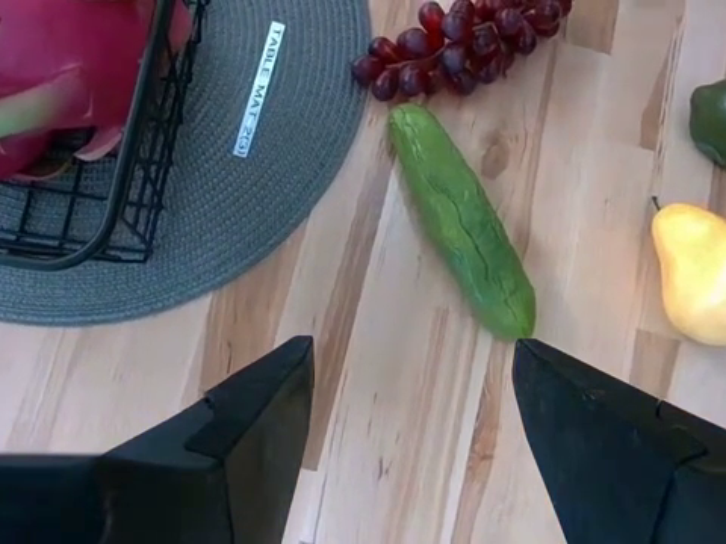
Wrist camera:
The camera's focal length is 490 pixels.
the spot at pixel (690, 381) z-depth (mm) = 308
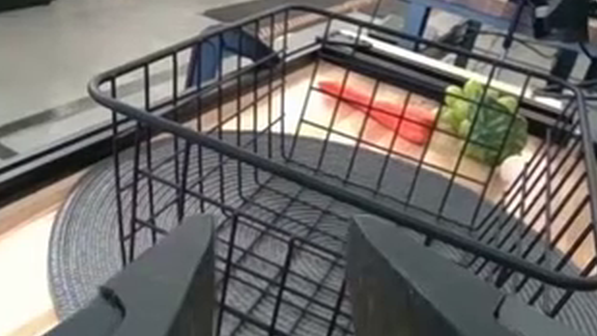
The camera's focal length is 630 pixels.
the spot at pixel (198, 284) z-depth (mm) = 80
